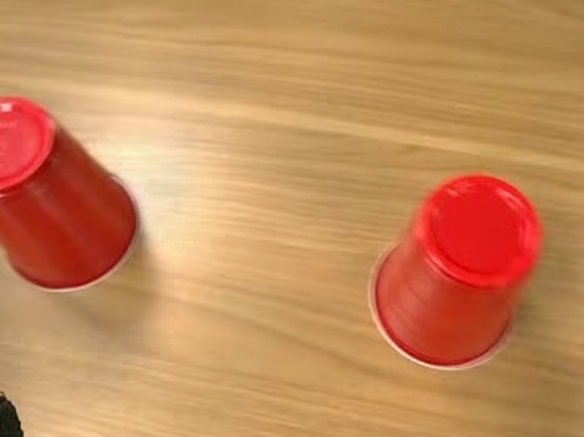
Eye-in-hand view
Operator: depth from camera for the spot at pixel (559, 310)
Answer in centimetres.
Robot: Close to 40.4 centimetres.
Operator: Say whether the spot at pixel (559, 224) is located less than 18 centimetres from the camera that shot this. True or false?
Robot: False.
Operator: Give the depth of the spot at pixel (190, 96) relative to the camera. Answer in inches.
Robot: 19.2 inches, roughly.
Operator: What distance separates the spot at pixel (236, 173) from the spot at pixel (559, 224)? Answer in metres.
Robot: Close to 0.233 metres.
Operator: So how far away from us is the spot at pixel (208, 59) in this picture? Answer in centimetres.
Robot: Around 50.2 centimetres.
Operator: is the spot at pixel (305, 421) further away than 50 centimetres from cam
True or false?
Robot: False.
